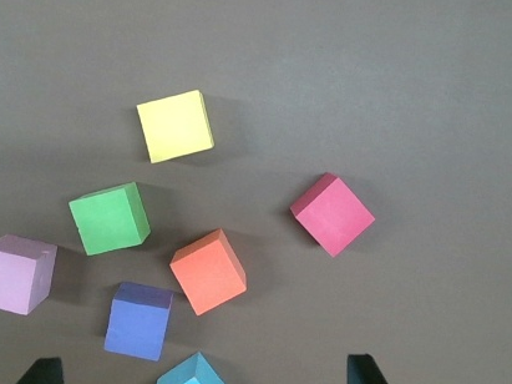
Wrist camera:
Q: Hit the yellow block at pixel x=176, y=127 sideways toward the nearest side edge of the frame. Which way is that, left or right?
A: left
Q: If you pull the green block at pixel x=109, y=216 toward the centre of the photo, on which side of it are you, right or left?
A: right
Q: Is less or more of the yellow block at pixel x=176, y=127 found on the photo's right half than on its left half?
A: less
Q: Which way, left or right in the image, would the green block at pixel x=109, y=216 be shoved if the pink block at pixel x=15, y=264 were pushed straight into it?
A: right
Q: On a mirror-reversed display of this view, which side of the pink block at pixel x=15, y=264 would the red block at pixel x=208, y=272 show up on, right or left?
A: left
